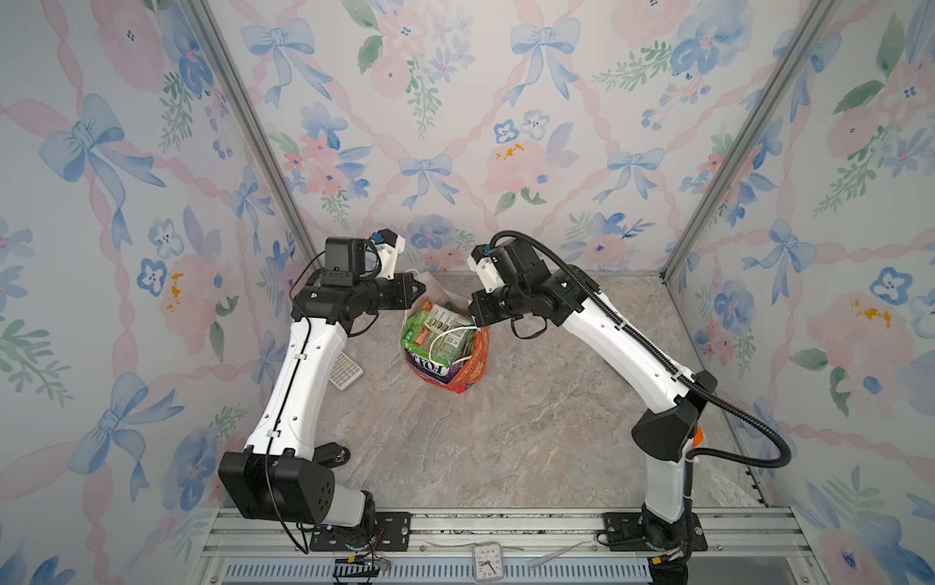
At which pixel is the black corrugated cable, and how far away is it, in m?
(592, 281), 0.535 m
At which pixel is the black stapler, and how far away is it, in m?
(331, 455), 0.806 m
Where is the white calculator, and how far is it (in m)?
(345, 371), 0.982 m
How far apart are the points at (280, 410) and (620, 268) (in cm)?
114.7
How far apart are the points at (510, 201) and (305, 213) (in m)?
0.610
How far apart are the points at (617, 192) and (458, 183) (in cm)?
45.3
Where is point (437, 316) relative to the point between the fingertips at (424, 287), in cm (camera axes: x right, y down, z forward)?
2.3, 6.0, 3.6
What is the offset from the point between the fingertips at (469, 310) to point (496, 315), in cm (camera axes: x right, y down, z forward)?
5.0, 1.0, -9.4
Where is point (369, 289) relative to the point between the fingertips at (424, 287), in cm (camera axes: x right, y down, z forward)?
-7.5, 1.3, -13.7
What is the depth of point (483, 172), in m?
0.999
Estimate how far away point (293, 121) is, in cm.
88.9
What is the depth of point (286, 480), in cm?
39.1
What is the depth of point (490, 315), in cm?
66.4
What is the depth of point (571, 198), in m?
1.059
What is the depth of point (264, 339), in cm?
94.2
